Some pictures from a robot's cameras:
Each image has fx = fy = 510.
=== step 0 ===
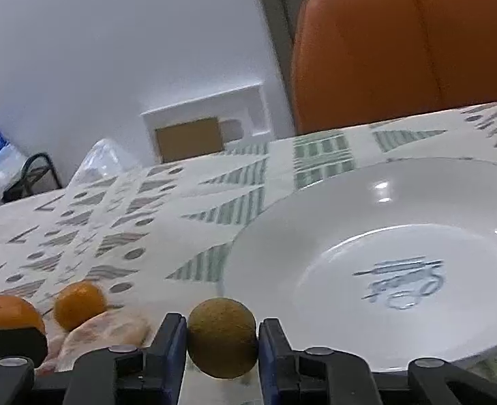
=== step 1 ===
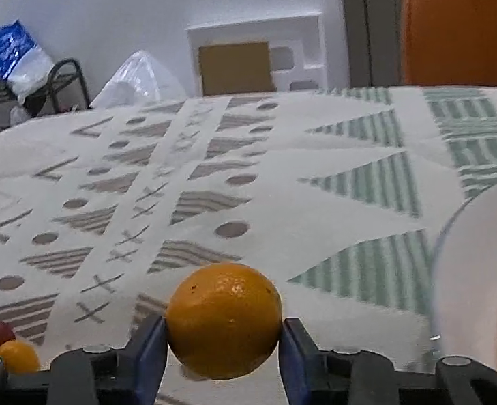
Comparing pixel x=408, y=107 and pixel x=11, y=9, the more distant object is pixel x=11, y=9.
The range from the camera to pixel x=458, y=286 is 18.5 cm.
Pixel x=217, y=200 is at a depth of 30.9 cm.
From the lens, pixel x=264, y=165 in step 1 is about 33.6 cm away.
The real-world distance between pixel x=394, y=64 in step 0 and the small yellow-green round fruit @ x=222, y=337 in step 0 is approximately 69.4 cm.
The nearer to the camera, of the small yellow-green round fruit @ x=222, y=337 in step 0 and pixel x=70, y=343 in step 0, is the small yellow-green round fruit @ x=222, y=337 in step 0.
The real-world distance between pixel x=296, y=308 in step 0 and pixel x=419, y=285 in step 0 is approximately 7.3 cm.
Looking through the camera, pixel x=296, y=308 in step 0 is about 29.0 cm away.
